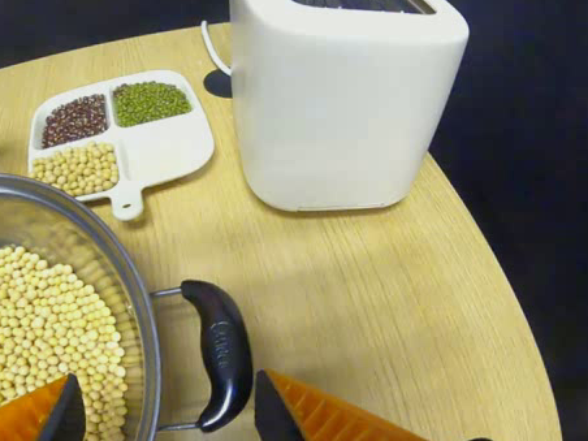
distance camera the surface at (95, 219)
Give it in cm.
Roughly 19.9 cm.
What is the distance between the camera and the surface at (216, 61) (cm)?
Roughly 40.6 cm.
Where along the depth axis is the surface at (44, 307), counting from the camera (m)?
Roughly 0.219 m.
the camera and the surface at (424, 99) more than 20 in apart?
No.
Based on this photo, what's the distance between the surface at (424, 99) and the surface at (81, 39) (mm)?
Roughly 434 mm.
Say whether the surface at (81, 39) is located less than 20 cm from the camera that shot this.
No.
